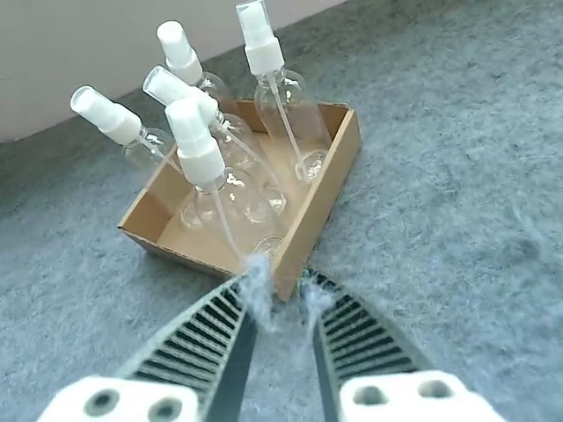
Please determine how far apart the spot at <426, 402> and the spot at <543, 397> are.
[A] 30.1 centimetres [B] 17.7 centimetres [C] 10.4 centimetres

B

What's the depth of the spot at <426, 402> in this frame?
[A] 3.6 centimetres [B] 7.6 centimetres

B

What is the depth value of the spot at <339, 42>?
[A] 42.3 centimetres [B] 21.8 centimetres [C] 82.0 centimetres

A

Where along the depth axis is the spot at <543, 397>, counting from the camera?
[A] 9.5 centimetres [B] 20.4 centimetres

B

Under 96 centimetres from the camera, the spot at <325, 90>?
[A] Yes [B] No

A

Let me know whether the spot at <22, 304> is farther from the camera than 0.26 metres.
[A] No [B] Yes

B

